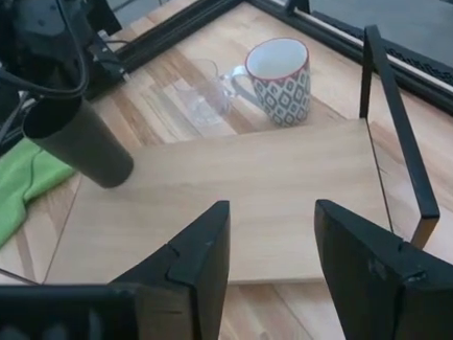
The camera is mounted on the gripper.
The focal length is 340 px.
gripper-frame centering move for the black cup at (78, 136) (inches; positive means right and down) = (-7.5, 2.3)
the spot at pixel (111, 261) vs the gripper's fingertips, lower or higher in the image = lower
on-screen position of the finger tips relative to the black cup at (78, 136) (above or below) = below
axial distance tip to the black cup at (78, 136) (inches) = 10.3
